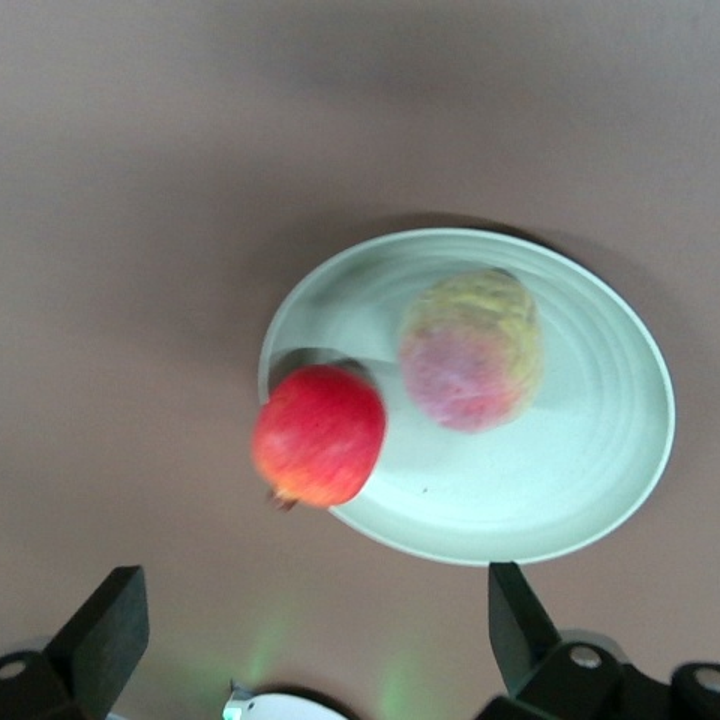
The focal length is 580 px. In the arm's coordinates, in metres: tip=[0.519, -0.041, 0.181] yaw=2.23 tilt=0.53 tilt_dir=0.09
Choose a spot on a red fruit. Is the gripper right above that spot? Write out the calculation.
Red fruit: pixel (320, 426)
Going straight down, the gripper lands at: (413, 349)
Gap right in the picture ≈ -0.045 m
Gap up in the picture ≈ -0.050 m
Picture right, in the arm's axes = (cos(yaw), sin(yaw)) = (cos(2.23), sin(2.23)) = (-0.612, 0.790)
Picture up, in the arm's axes = (-sin(yaw), cos(yaw)) = (-0.790, -0.612)
Move = gap right × picture right + gap up × picture up = -0.045 × (-0.612, 0.790) + (-0.050) × (-0.790, -0.612) = (0.067, -0.005) m
Goal = tip + move = (0.519, -0.041) + (0.067, -0.005) = (0.586, -0.046) m
Length of the move = √(0.067² + (-0.005)²) = 0.067 m
Lined up (within 0.02 m)? 0.067 ≥ 0.02, so no
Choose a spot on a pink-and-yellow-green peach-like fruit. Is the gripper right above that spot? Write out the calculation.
Pink-and-yellow-green peach-like fruit: pixel (470, 341)
Going straight down, the gripper lands at: (413, 349)
Gap right in the picture ≈ 0.026 m
Gap up in the picture ≈ 0.010 m
Picture right, in the arm's axes = (cos(yaw), sin(yaw)) = (cos(2.23), sin(2.23)) = (-0.612, 0.790)
Picture up, in the arm's axes = (-sin(yaw), cos(yaw)) = (-0.790, -0.612)
Move = gap right × picture right + gap up × picture up = 0.026 × (-0.612, 0.790) + 0.010 × (-0.790, -0.612) = (-0.024, 0.014) m
Goal = tip + move = (0.519, -0.041) + (-0.024, 0.014) = (0.495, -0.027) m
Length of the move = √((-0.024)² + 0.014²) = 0.028 m
Lined up (within 0.02 m)? 0.028 ≥ 0.02, so no
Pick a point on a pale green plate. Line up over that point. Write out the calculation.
Pale green plate: pixel (527, 491)
Going straight down, the gripper lands at: (413, 349)
Gap right in the picture ≈ 0.066 m
Gap up in the picture ≈ -0.118 m
Picture right, in the arm's axes = (cos(yaw), sin(yaw)) = (cos(2.23), sin(2.23)) = (-0.612, 0.790)
Picture up, in the arm's axes = (-sin(yaw), cos(yaw)) = (-0.790, -0.612)
Move = gap right × picture right + gap up × picture up = 0.066 × (-0.612, 0.790) + (-0.118) × (-0.790, -0.612) = (0.053, 0.124) m
Goal = tip + move = (0.519, -0.041) + (0.053, 0.124) = (0.572, 0.083) m
Length of the move = √(0.053² + 0.124²) = 0.135 m
Lined up already (within 0.02 m)? 0.135 ≥ 0.02, so no
